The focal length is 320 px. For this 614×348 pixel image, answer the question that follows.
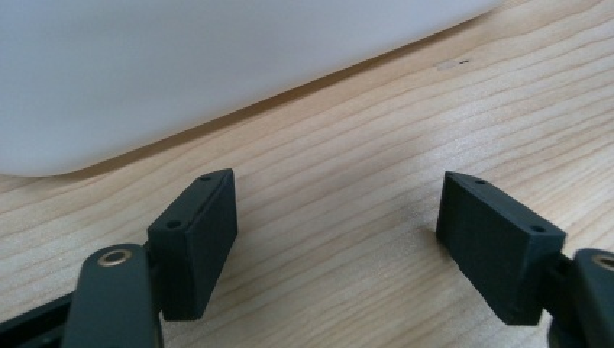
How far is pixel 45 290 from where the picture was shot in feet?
0.321

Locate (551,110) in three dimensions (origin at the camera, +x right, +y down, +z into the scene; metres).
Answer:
(0.103, -0.027, 0.132)

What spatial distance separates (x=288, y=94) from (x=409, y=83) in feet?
0.176

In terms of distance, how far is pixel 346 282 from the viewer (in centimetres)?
10.0

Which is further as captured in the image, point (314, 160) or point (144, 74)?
point (314, 160)

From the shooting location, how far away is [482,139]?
12.5 centimetres

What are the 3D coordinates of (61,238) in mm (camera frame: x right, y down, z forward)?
(-83, 22, 106)

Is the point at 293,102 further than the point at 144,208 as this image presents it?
Yes

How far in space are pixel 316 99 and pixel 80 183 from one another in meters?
0.097

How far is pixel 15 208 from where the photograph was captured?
0.111 m

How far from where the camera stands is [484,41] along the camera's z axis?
0.153 m

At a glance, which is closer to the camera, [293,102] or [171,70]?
[171,70]

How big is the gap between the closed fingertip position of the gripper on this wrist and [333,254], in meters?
0.021

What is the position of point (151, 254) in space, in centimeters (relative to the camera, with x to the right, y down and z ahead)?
(-3.3, 1.7, 6.7)

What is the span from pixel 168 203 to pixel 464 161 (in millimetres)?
111

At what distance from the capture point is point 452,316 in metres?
0.095

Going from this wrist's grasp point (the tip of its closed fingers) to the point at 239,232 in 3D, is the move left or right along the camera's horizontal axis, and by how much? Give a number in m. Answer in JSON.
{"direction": "left", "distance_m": 0.033}

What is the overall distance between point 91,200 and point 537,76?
192 millimetres

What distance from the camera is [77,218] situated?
10.9cm

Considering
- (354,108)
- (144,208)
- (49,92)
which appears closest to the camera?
(49,92)

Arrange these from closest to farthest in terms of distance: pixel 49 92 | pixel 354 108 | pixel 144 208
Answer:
pixel 49 92 < pixel 144 208 < pixel 354 108

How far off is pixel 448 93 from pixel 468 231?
0.083 m

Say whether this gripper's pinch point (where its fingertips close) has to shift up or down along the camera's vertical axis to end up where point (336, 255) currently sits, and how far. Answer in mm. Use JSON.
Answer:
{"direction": "down", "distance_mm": 19}

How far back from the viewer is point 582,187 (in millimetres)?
115

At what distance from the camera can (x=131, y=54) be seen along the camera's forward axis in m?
0.086

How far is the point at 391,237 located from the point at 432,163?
0.114 feet

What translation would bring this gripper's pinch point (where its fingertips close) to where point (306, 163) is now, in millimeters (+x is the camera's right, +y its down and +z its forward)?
(-10, -12, 7)
